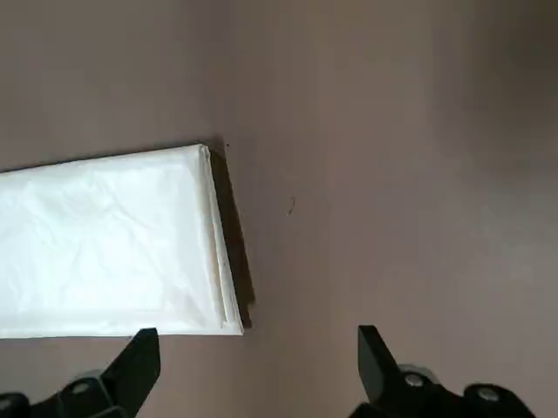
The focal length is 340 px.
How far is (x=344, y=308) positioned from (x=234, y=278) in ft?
0.454

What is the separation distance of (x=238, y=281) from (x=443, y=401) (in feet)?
1.130

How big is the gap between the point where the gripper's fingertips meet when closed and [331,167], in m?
0.236

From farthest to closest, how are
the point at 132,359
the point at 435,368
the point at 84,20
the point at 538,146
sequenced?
the point at 435,368 > the point at 84,20 > the point at 538,146 > the point at 132,359

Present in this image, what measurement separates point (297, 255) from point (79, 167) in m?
0.286

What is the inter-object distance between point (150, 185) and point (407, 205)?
0.949 ft

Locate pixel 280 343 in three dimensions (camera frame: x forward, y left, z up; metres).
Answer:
(0.432, 0.000, -0.171)

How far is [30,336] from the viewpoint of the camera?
50.6 cm

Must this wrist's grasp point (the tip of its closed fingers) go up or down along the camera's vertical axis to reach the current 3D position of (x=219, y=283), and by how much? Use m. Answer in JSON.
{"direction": "down", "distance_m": 0.033}

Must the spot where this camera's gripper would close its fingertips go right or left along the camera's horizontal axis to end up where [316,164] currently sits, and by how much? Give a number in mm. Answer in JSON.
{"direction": "right", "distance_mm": 48}

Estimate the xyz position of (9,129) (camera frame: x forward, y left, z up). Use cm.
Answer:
(42.3, 34.2, 10.3)

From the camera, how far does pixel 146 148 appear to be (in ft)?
1.299

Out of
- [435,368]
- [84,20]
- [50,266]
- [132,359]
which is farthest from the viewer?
[50,266]

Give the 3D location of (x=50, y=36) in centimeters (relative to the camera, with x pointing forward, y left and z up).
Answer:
(38.0, 26.1, 19.8)

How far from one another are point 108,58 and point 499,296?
503 mm

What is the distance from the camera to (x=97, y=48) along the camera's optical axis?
1.224 ft

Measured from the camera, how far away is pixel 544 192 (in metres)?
0.327

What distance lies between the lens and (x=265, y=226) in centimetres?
39.3

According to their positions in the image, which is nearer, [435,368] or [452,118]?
[452,118]

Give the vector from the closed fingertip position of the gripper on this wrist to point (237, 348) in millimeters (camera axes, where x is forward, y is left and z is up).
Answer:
(292, 48, -130)

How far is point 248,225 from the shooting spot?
39.8 cm

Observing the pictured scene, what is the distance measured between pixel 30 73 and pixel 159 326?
0.349 meters

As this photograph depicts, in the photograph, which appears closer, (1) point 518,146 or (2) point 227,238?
(1) point 518,146

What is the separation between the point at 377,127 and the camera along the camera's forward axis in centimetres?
34.0

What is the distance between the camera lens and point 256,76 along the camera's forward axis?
1.144 feet

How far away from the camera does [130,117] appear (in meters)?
0.389
